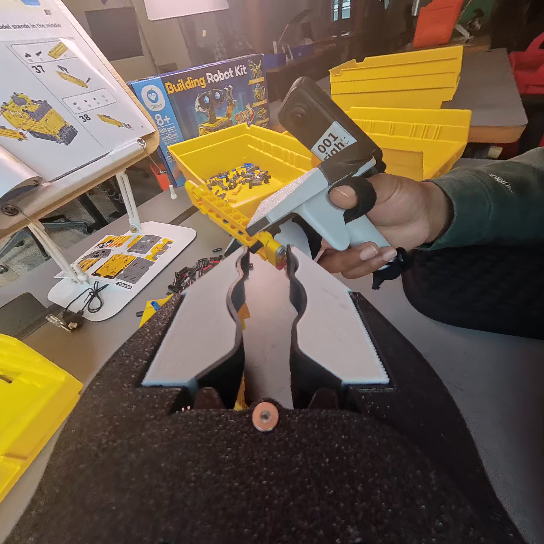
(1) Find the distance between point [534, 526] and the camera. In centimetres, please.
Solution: Roughly 14.8 cm
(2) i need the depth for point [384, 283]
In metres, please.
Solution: Roughly 0.301 m
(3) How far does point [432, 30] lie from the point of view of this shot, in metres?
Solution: Roughly 2.054 m
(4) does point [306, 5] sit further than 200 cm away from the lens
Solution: Yes
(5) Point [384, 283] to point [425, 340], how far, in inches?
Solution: Roughly 3.3 in
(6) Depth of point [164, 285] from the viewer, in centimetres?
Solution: Roughly 35.8 cm
